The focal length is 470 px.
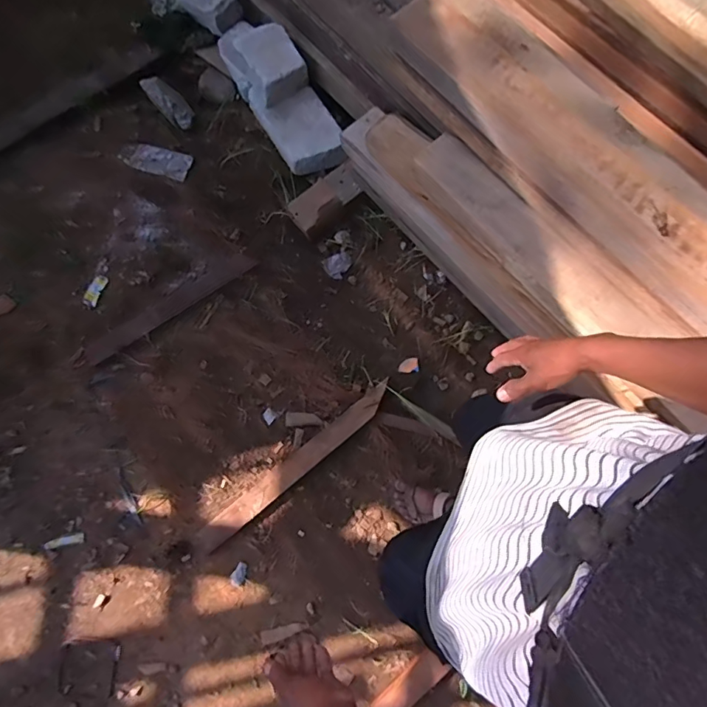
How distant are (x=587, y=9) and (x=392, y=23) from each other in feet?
1.715

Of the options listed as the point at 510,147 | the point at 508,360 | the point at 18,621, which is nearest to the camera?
the point at 508,360

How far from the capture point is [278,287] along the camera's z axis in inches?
58.48

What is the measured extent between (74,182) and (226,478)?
42.99 inches

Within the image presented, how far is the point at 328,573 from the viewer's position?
1.299 metres

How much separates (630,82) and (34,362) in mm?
1846

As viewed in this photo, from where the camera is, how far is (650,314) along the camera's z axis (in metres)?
1.030

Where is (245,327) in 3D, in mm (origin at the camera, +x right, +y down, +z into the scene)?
(-333, -81, 1456)

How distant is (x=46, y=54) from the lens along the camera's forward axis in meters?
1.585

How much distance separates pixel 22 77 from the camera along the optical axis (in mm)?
1582

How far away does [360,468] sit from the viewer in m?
1.367

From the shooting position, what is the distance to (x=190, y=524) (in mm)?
1335

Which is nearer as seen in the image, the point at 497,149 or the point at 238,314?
the point at 497,149

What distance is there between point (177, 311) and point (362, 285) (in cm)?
58.3

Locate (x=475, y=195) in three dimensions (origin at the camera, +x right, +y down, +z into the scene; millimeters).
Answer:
(295, -382, 1144)

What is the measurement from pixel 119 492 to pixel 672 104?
5.885 ft

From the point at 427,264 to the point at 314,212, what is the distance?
39.0 centimetres

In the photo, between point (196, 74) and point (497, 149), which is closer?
point (497, 149)

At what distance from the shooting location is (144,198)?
60.46 inches

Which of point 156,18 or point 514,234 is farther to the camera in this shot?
point 156,18

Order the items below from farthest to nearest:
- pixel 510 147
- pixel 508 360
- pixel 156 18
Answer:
pixel 156 18 → pixel 510 147 → pixel 508 360

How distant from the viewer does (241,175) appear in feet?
5.132

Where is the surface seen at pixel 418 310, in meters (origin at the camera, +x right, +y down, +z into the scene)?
(0.201, -0.133, 1.455)
